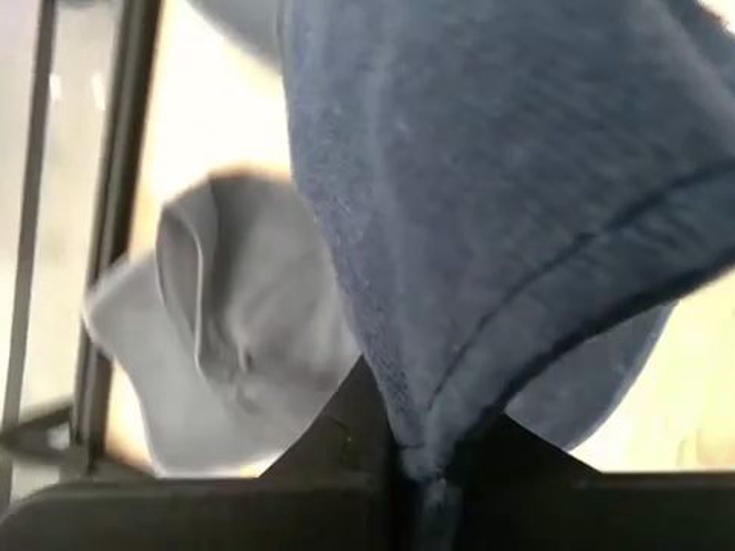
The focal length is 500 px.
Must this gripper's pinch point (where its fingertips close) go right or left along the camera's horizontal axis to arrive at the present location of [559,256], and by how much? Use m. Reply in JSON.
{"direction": "right", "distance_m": 0.020}

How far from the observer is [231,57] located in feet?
1.109

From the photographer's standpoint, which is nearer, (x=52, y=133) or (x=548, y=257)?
(x=548, y=257)

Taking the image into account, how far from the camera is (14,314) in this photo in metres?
1.575

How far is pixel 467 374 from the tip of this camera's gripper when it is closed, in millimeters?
44

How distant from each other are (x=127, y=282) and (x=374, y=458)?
1.047 ft

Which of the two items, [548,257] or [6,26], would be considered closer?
[548,257]

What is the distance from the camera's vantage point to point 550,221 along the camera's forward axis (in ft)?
0.213

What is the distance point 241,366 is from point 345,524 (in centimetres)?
31.6

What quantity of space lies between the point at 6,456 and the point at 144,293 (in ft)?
0.644

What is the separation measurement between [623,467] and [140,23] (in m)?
0.429

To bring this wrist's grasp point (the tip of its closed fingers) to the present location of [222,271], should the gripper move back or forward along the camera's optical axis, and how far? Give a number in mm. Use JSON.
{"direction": "forward", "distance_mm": 207}

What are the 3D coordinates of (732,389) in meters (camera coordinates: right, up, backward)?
(0.197, -0.062, -0.276)

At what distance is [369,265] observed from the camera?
0.266 feet

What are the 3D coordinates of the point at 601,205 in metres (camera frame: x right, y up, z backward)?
(0.029, 0.009, -0.063)

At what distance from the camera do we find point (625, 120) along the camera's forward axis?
6.4 cm

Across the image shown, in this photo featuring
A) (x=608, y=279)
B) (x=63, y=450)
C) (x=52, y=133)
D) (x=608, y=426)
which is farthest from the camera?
(x=52, y=133)

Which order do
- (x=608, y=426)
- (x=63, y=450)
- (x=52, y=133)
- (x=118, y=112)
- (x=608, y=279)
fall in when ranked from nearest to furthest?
(x=608, y=279), (x=608, y=426), (x=118, y=112), (x=63, y=450), (x=52, y=133)

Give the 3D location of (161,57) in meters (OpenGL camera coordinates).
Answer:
(-0.150, 0.159, -0.353)

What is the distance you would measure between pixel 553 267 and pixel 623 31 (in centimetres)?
3.2

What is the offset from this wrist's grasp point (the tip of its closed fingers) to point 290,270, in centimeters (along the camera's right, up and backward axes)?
(-5.5, 2.4, -20.9)

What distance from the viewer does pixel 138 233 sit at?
374mm

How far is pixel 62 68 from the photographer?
141.2 cm

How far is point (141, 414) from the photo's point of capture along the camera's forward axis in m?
0.362

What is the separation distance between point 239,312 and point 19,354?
5.519ft

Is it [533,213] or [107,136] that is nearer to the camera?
[533,213]

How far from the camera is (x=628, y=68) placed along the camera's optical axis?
0.065 meters
